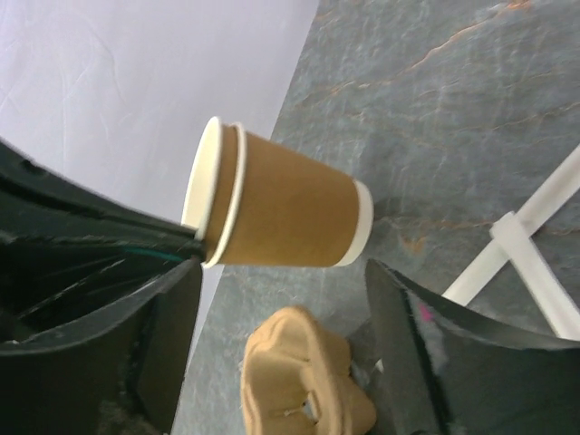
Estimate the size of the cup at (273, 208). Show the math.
Actual span ≈ 12.6 cm
Endpoints: (188, 186), (369, 233)
Apparent span = √((369 - 188)² + (233 - 186)²) = 187 px
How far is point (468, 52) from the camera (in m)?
0.219
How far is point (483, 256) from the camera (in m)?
0.182
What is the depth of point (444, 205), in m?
0.212
